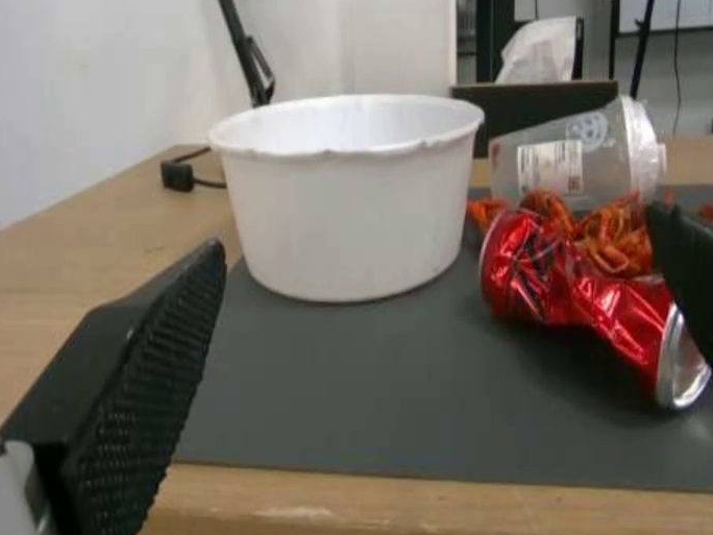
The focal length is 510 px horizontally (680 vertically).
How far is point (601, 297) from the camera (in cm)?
25.4
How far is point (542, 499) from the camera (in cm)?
21.1
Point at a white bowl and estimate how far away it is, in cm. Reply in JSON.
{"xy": [349, 193], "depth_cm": 33.5}
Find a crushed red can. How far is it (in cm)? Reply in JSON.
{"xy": [588, 304], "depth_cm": 25.6}
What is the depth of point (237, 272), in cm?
42.1
